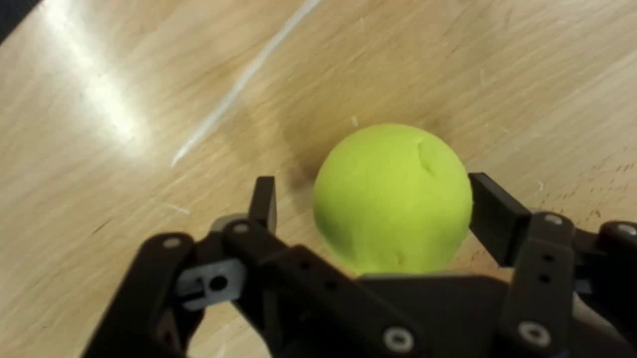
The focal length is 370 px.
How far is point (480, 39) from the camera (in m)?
0.144
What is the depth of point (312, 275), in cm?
8.4
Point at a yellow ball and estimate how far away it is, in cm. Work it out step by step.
Location: (392, 198)
Edges: (312, 199), (473, 198)
Size in pixels = √((473 − 312)² + (199 − 198)²) = 161 px
Actual size ≈ 5.9 cm
Depth = focal length × actual size / size in pixels = 370 × 5.9 / 161 = 13.6 cm
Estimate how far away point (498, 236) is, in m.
0.133
